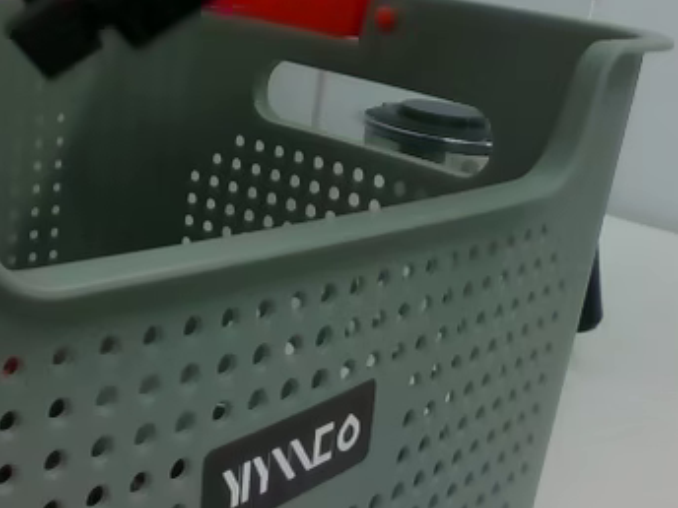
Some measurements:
For the log: distance between the surface at column 93, row 146 and the surface at column 83, row 392 (inches)? Number only. -> 12.3
For the log: distance between the surface at column 588, row 266 and the surface at column 377, row 172 (inches)? Number only. -> 4.5
For the log: distance between the surface at column 562, row 91 and the surface at column 454, row 215 (inches)? Number only. -> 5.5
Compared with the surface at column 454, row 215, is the surface at column 562, row 91 closer to the camera? Write 1 for yes and 0 for no. -> 0
Who's closer to the camera, the surface at column 93, row 146 or the surface at column 83, row 392? -> surface at column 83, row 392
Depth to the surface at column 412, row 406, please. Answer in inches. Number only. -> 12.0
